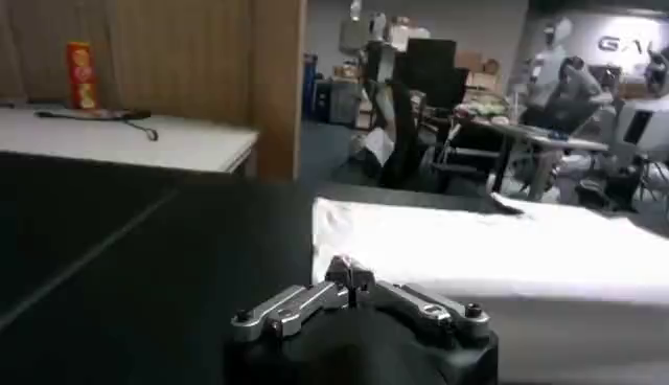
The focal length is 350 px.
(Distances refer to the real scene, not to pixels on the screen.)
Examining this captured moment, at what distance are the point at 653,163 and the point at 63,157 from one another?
6.682 ft

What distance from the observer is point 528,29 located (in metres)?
5.906

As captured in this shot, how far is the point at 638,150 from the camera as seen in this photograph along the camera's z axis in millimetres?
1695

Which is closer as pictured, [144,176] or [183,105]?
[144,176]

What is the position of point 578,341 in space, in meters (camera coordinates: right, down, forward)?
(0.216, 0.130, 0.300)

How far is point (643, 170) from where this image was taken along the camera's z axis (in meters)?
1.463

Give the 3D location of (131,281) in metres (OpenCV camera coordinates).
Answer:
(-0.198, 0.088, 0.338)

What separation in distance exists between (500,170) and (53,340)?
2.765m

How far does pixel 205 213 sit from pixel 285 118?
0.683 m

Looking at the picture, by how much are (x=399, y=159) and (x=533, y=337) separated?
153.6 cm

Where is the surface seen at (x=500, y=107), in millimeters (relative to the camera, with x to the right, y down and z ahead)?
(1152, -587, 2354)

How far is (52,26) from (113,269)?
4.641ft

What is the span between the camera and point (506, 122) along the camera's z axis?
2086 millimetres

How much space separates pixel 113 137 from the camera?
2.859 feet

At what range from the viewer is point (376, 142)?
365.4 cm

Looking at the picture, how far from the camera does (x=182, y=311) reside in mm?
308

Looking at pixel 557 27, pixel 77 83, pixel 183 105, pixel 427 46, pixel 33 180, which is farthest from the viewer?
pixel 557 27

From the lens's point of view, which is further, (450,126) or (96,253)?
(450,126)

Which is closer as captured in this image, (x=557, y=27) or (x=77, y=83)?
(x=77, y=83)

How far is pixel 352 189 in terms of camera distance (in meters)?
0.652

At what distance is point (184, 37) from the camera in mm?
1294

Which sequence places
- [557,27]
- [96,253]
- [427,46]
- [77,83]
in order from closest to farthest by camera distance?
1. [96,253]
2. [77,83]
3. [427,46]
4. [557,27]

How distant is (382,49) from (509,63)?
4.136m
